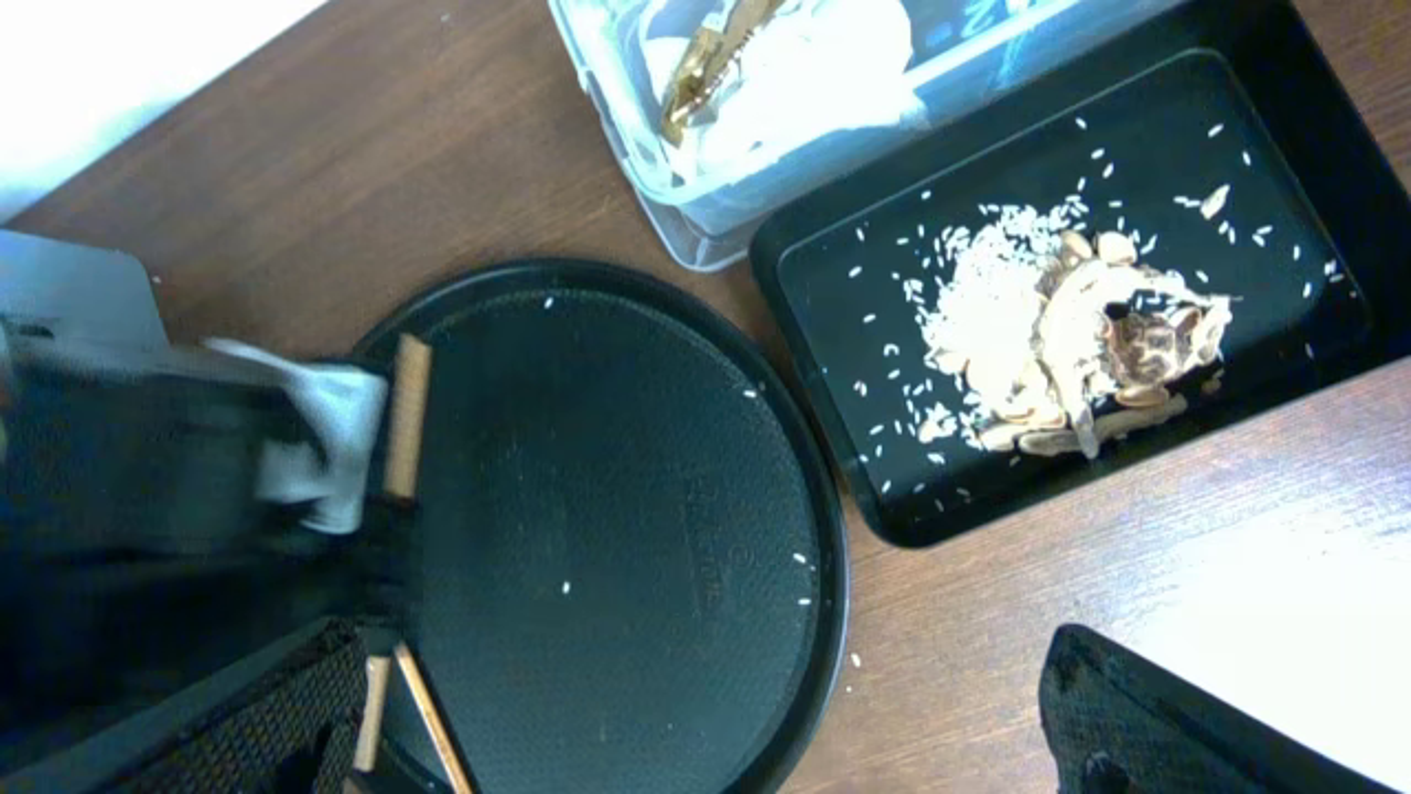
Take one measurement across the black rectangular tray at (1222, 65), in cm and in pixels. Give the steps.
Physical size ≈ 19.7 cm
Edges: (1020, 88), (1169, 446)
Apparent size = √((1169 − 1020)² + (446 − 88)²) = 388 px
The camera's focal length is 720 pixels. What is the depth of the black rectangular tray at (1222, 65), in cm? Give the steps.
Depth = focal length × physical size / apparent size = 720 × 19.7 / 388 = 36.6 cm
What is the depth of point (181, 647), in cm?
19.2
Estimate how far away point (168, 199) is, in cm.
52.9
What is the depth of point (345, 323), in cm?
48.3
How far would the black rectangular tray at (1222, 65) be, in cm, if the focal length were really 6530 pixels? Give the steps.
Depth = focal length × physical size / apparent size = 6530 × 19.7 / 388 = 331.5 cm
